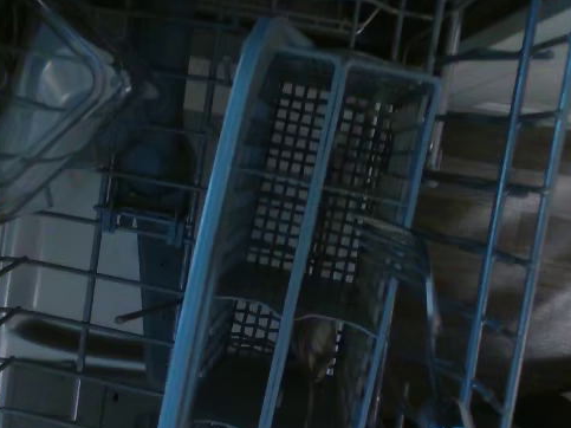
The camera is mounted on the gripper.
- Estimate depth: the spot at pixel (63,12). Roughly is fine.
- It's 34cm away.
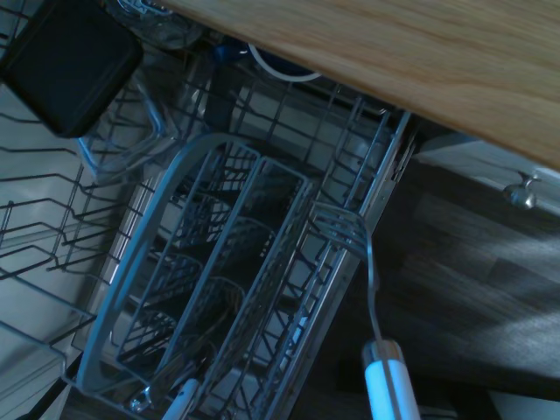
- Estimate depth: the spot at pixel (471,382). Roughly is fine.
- It's 122cm away.
